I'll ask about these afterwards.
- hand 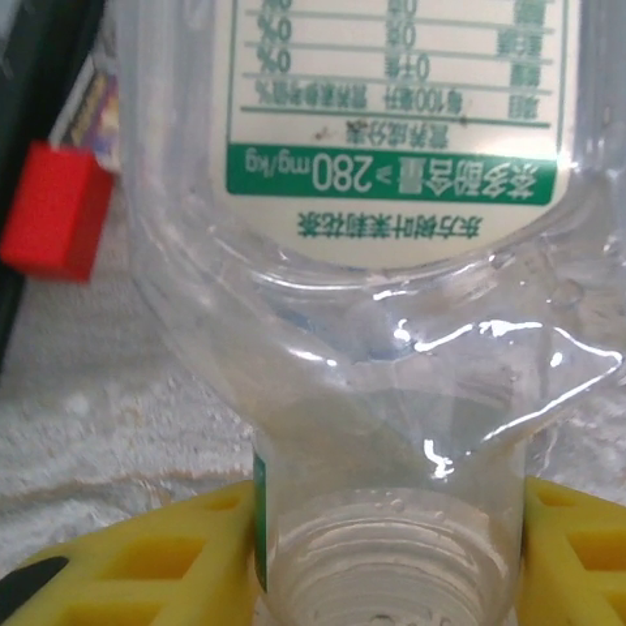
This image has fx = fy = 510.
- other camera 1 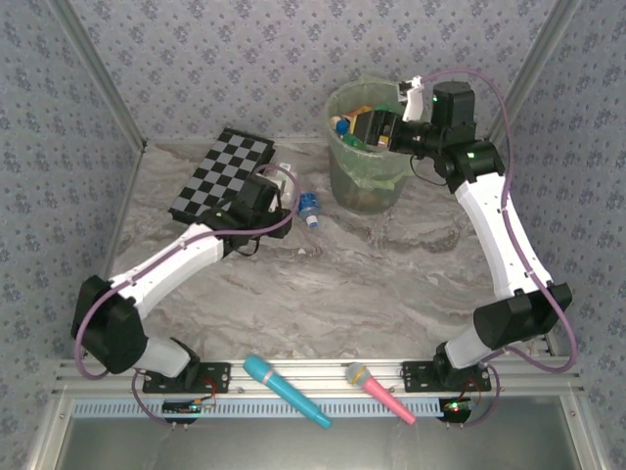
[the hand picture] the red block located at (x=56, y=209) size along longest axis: 66 mm.
